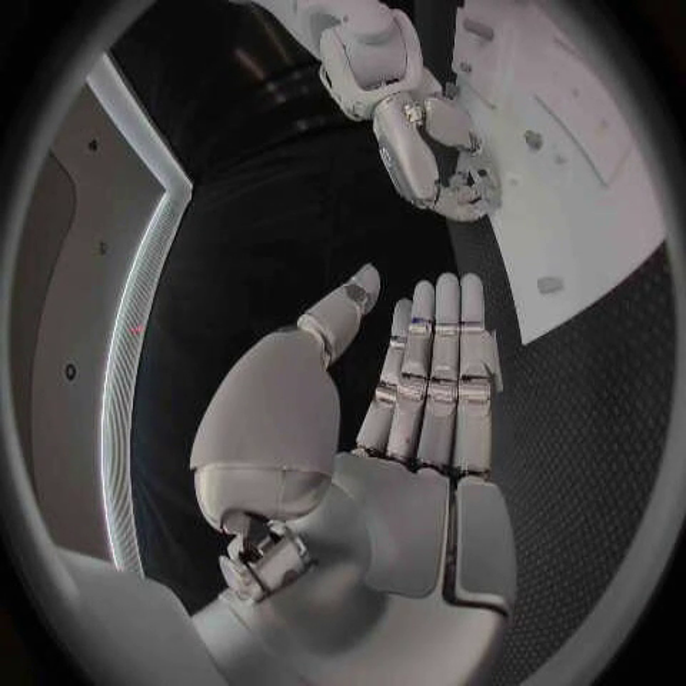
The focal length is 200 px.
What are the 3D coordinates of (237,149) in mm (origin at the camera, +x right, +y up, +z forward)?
(-845, 1207, 1086)

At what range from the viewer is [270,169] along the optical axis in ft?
3.39

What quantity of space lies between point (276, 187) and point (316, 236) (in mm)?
489

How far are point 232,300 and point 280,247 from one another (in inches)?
12.12

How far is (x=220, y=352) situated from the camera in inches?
30.39

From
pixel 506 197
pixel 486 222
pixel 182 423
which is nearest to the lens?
pixel 506 197

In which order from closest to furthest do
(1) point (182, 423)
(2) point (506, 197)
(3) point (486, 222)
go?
1. (2) point (506, 197)
2. (3) point (486, 222)
3. (1) point (182, 423)

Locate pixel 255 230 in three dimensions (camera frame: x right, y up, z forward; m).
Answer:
(-0.495, 0.487, 0.924)

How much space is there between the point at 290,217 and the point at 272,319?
443 millimetres

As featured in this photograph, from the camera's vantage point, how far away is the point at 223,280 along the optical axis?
2.879ft

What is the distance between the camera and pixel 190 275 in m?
0.95

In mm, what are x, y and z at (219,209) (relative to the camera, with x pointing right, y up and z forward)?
(-890, 750, 1071)

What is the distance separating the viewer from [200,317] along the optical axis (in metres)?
0.85

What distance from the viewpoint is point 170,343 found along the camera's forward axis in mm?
840

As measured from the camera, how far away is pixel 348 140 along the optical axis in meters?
0.91

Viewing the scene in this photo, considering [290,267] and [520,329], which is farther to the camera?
[290,267]

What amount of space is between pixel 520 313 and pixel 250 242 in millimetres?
1099

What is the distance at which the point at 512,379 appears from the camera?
0.691 feet

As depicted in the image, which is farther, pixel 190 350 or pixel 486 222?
pixel 190 350

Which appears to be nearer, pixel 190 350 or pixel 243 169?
pixel 190 350

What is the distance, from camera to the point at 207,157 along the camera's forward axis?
1.08 meters

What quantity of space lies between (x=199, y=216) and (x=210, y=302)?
0.79 metres

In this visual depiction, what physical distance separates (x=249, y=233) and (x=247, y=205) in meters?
0.23
